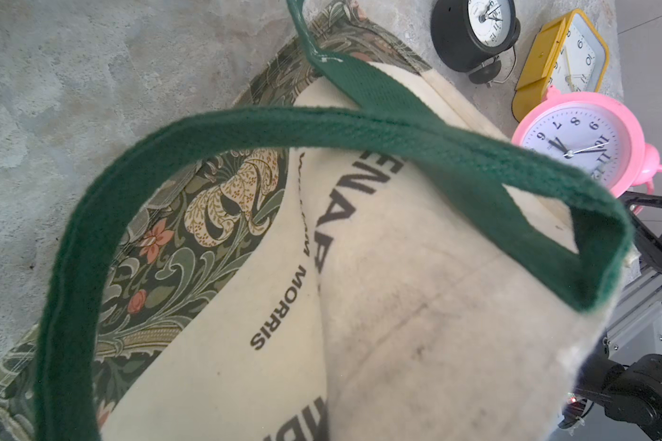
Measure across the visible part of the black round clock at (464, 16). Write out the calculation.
Real span ≈ 10.2 cm
Edges: (437, 1), (513, 43)
Apparent span = √((513 - 437)² + (43 - 1)²) = 87 px
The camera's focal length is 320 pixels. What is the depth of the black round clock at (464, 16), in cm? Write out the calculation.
Depth = focal length × real span / apparent span = 320 × 10.2 / 87 = 37.5 cm
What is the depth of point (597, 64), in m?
0.497
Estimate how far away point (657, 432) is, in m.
0.378
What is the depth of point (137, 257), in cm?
20.4
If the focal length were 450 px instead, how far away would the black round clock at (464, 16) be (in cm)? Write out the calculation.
Depth = focal length × real span / apparent span = 450 × 10.2 / 87 = 52.8 cm
